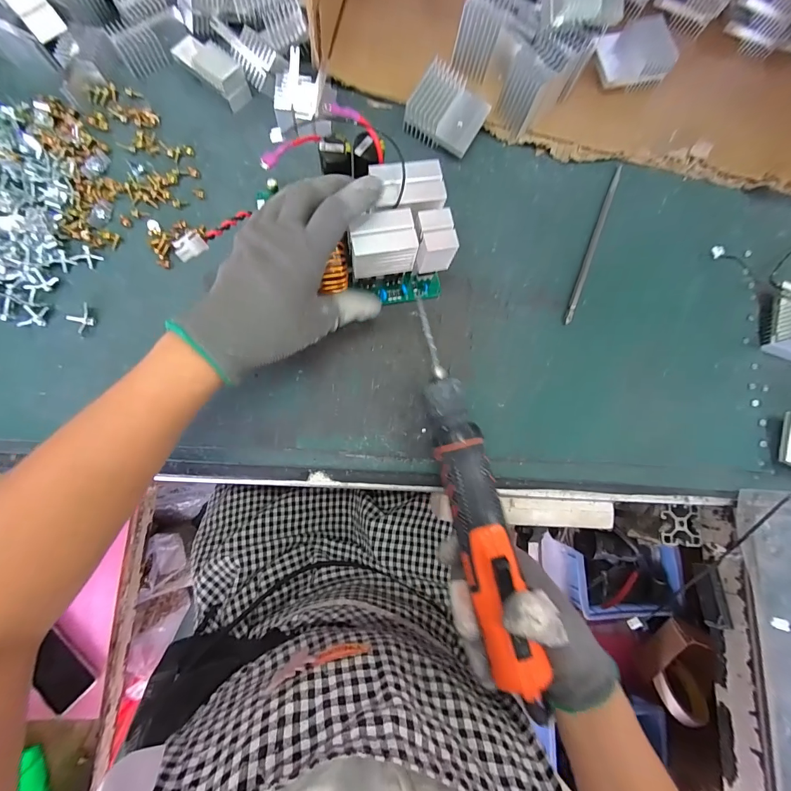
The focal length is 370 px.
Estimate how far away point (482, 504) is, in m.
0.26
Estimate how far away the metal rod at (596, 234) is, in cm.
35.7
